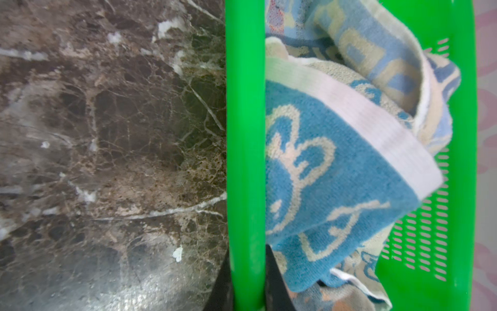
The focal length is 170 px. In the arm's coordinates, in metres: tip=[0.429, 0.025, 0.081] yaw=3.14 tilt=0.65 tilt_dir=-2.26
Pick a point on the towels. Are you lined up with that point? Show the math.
Towels: pixel (322, 175)
Spot straight below the gripper: (211, 216)
Offset right in the image ≈ 0.029 m
Offset up in the image ≈ 0.042 m
Image right, in the arm's axes = (cos(yaw), sin(yaw)) = (cos(3.14), sin(3.14)) = (-1.000, 0.002)
Image up, in the arm's axes = (-sin(yaw), cos(yaw)) = (-0.002, -1.000)
Move = offset right * image right + offset up * image up = 0.029 * (-1.000, 0.002) + 0.042 * (-0.002, -1.000) = (-0.029, -0.042) m
Goal = tip + move = (0.429, 0.025) + (-0.029, -0.042) = (0.400, -0.017) m
Length of the move = sqrt((-0.029)^2 + (-0.042)^2) = 0.051 m
Lined up (within 0.02 m)? 0.051 >= 0.02, so no
